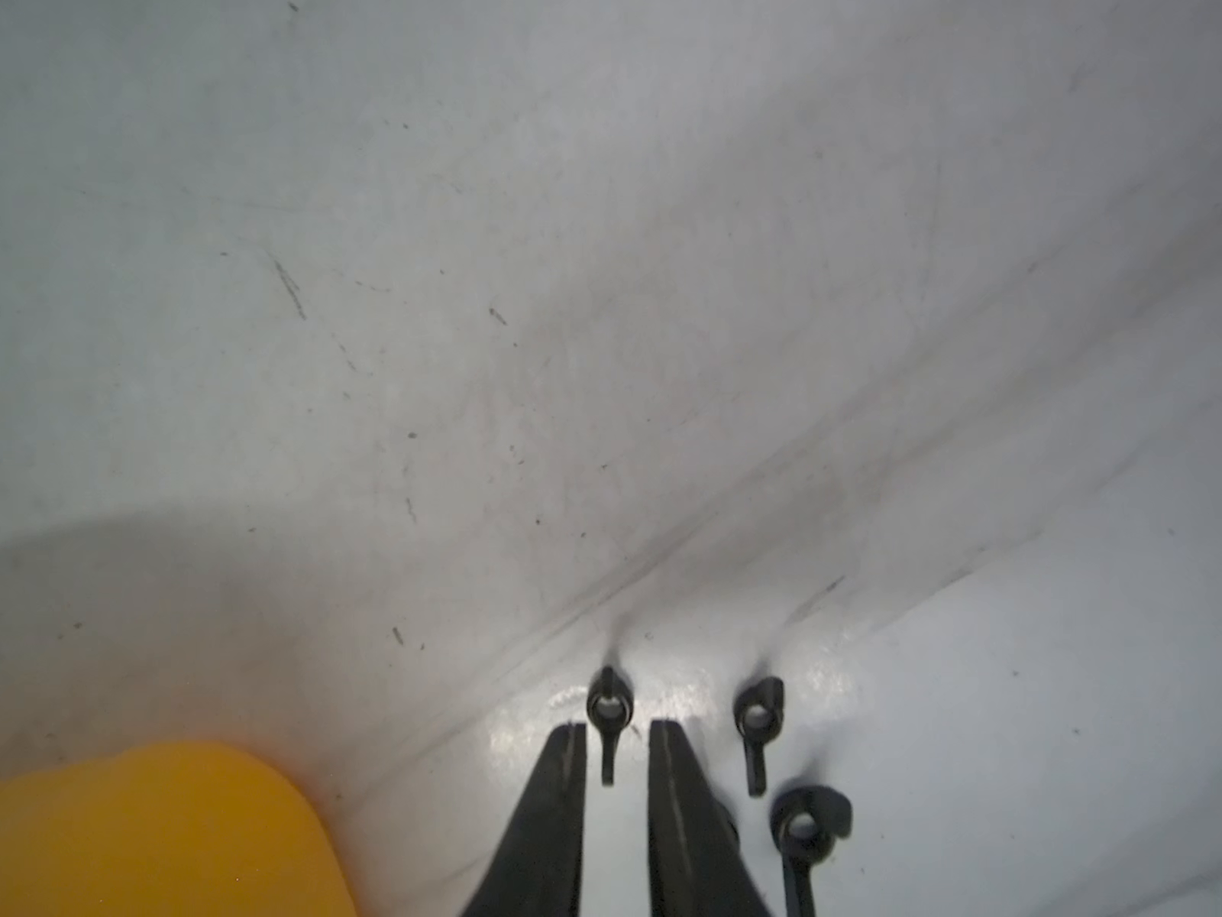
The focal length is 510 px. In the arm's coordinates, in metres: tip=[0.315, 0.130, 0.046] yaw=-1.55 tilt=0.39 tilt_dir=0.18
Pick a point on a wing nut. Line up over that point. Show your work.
Wing nut: pixel (608, 704)
Where the gripper would land: (634, 666)
Offset right in the picture ≈ -0.006 m
Offset up in the picture ≈ -0.009 m
Picture right, in the arm's axes = (cos(yaw), sin(yaw)) = (cos(-1.55), sin(-1.55)) = (0.021, -1.000)
Picture up, in the arm's axes = (-sin(yaw), cos(yaw)) = (1.000, 0.021)
Move = offset right × picture right + offset up × picture up = -0.006 × (0.021, -1.000) + (-0.009) × (1.000, 0.021) = (-0.009, 0.006) m
Target = tip + move = (0.315, 0.130) + (-0.009, 0.006) = (0.306, 0.136) m
Distance to move = √((-0.009)² + 0.006²) = 0.011 m
Lined up to begin with (within 0.02 m)? 0.011 < 0.02, so yes
